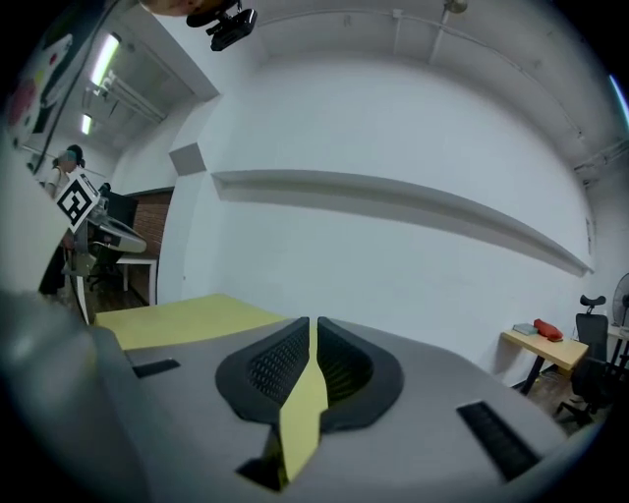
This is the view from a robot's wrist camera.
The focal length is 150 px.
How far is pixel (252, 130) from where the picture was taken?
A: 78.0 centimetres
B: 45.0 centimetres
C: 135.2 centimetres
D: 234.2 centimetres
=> A: 78.0 centimetres
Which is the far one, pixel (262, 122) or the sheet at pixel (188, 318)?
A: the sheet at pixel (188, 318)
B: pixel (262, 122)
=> B: pixel (262, 122)
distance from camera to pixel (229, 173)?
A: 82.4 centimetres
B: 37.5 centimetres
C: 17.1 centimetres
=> A: 82.4 centimetres
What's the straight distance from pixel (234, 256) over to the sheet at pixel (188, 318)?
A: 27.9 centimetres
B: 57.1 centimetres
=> B: 57.1 centimetres
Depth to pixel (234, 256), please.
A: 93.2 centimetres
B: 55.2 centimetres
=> A: 93.2 centimetres
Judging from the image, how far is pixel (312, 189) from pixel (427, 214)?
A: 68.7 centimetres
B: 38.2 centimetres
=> A: 68.7 centimetres
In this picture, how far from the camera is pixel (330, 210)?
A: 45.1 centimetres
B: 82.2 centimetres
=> B: 82.2 centimetres
